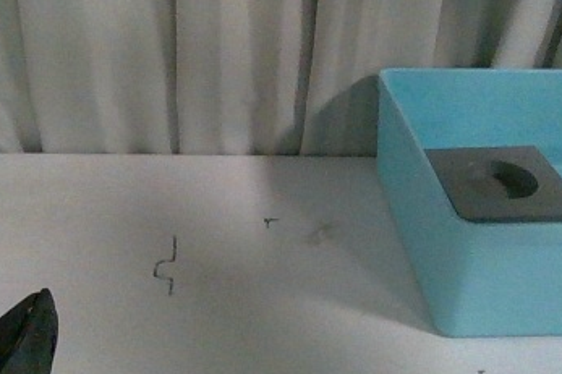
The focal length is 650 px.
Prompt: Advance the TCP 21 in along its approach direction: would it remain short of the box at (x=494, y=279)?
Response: No

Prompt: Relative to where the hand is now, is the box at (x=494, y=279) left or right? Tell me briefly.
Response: Right, that's it.

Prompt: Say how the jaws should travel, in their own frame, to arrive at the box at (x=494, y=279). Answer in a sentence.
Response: The gripper should go 5.8 in to the right, 7.8 in down and 9.4 in forward.

